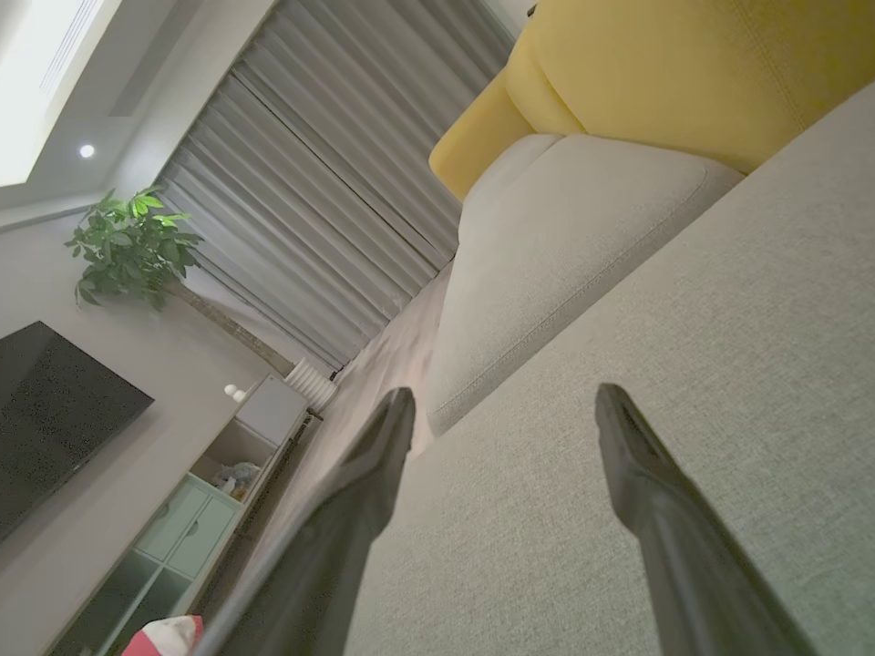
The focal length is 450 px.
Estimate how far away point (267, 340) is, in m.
3.73
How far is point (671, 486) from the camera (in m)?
0.07
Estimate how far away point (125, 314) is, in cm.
283.7
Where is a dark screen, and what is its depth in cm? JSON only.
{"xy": [6, 446], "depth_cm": 185.5}
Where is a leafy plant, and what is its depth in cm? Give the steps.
Position in the image: (129, 246)
Opposite edges: (88, 303), (167, 208)
Size in pixels = sqrt((167 - 88)^2 + (303 - 208)^2) = 124 px
Physical size ≈ 78.3 cm
Depth = focal length * physical size / size in pixels = 450 * 78.3 / 124 = 284.2 cm
